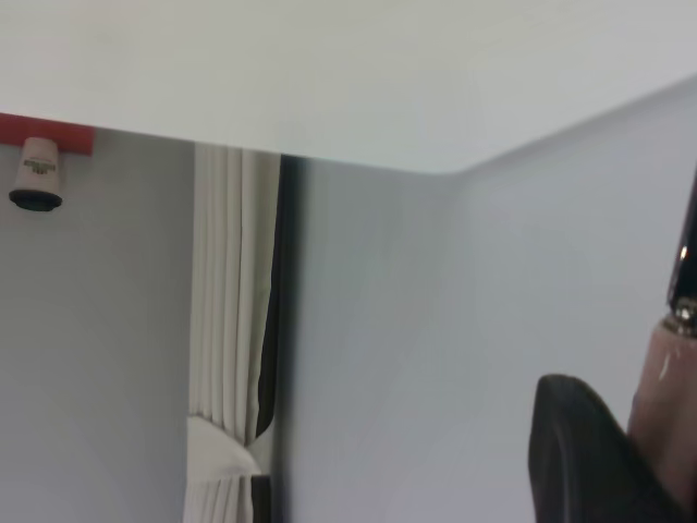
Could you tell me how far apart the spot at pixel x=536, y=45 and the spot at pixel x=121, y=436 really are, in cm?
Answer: 112
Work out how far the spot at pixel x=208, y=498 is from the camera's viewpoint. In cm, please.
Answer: 106
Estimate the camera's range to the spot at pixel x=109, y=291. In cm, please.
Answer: 128
